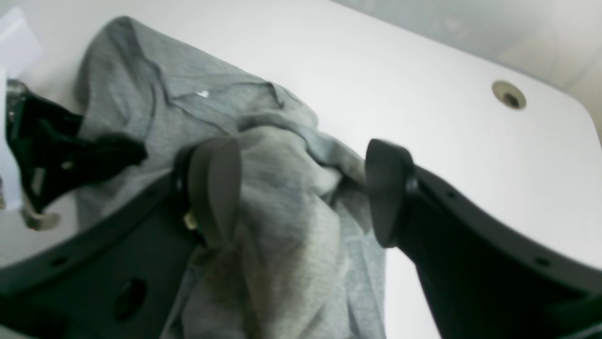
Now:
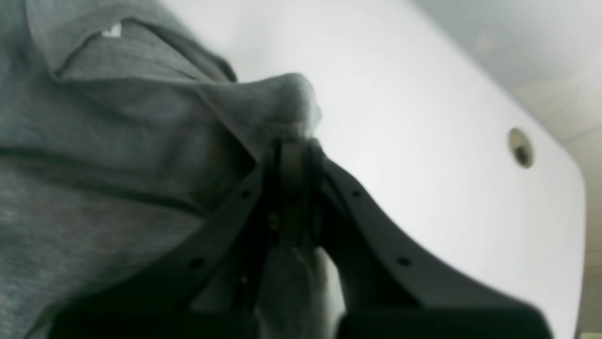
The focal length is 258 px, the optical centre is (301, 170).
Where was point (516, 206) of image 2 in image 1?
[514, 141]
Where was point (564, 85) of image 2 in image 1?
[529, 32]
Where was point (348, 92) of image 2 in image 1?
[331, 78]
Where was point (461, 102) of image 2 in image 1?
[434, 68]
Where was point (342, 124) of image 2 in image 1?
[332, 101]
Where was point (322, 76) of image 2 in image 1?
[309, 71]
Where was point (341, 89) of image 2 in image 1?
[326, 77]
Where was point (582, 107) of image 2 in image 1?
[556, 46]
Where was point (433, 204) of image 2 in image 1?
[427, 148]
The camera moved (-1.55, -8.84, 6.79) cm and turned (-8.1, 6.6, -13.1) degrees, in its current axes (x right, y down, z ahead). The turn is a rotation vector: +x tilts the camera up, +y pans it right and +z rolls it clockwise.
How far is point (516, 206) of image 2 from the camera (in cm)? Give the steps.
In image 1: (514, 141)
Lens distortion: small
Without the rotation = (514, 141) rotated by (8.1, -6.6, 13.1) degrees = (475, 150)
Shift in y = 150 - 206 = -56 px
Pixels from centre = 150 - 170 = -20 px
Depth = (focal length × move down - pixels from centre × move ahead) / shift = (258 × (-8.84) - (-20) × 6.79) / (-56) = (-2280.72 - (-135.8)) / (-56) = -2144.92 / (-56) = 38.3 cm
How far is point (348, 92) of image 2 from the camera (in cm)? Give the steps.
In image 1: (331, 78)
Lens distortion: small
Without the rotation = (331, 78) rotated by (8.1, -6.6, 13.1) degrees = (328, 43)
Shift in y = 43 - 92 = -49 px
Pixels from centre = 43 - 170 = -127 px
Depth = (focal length × move down - pixels from centre × move ahead) / shift = (258 × (-8.84) - (-127) × 6.79) / (-49) = (-2280.72 - (-862.33)) / (-49) = -1418.39 / (-49) = 28.9 cm
